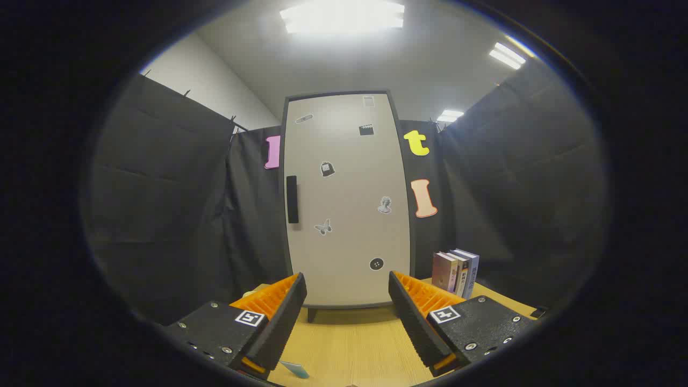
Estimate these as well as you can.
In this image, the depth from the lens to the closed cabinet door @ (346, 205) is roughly 466 millimetres.
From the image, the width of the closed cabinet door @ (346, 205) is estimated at 331 millimetres.
